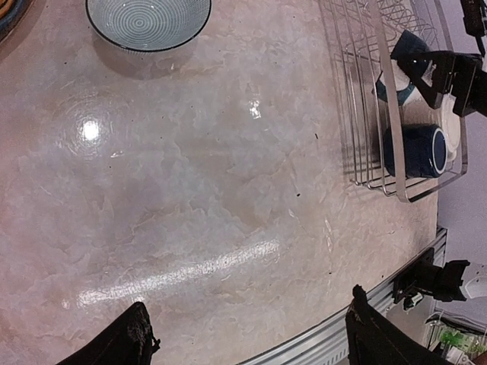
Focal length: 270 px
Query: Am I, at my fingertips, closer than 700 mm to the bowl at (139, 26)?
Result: yes
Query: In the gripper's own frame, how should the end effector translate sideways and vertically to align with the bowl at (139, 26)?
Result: left: 109 mm, then up: 132 mm
